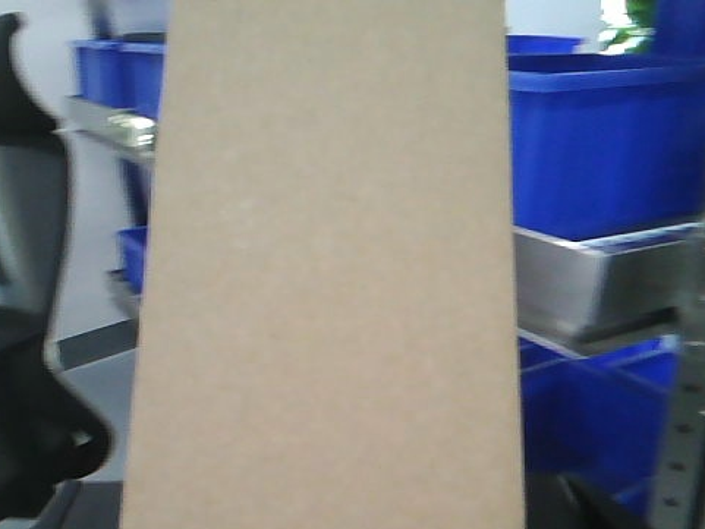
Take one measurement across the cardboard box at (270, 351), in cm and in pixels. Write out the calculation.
Physical size: about 4.4 cm
Edges: (139, 351), (516, 351)
Apparent size = 516 - 139 = 377 px
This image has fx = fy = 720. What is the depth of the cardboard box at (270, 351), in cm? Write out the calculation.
Depth = focal length * physical size / apparent size = 720 * 4.4 / 377 = 8.4 cm
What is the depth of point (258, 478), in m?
0.082
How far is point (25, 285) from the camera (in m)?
1.394
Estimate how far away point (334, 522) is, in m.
0.081
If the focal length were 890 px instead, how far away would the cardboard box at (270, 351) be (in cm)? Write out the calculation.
Depth = focal length * physical size / apparent size = 890 * 4.4 / 377 = 10.4 cm
